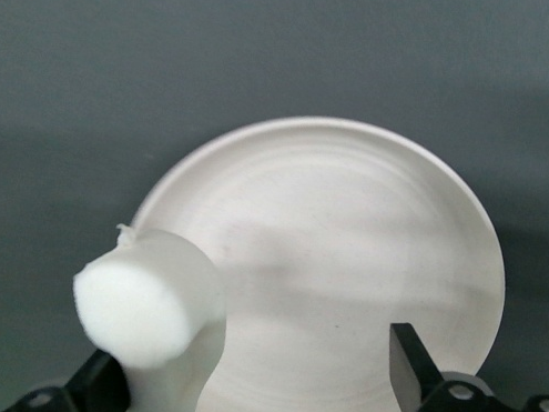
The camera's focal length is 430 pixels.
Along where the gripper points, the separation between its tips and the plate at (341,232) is 7cm.
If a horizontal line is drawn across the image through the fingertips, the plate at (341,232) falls above it.
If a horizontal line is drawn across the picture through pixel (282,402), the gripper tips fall above it.
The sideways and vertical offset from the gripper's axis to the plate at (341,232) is 4cm to the right and 3cm up.
